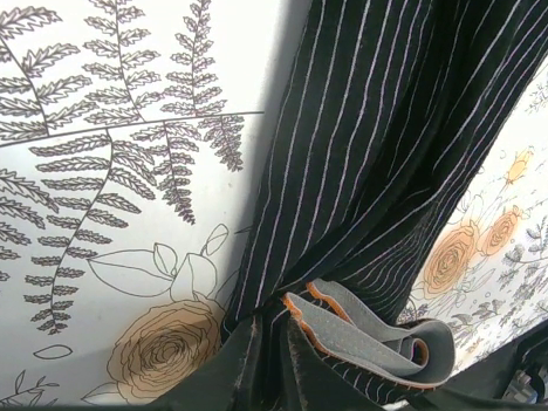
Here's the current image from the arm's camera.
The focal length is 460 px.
jaw tips to the garment at 409,77 forward along the approach axis	4.1cm
L/R of the garment at 409,77 w.r.t. gripper	right
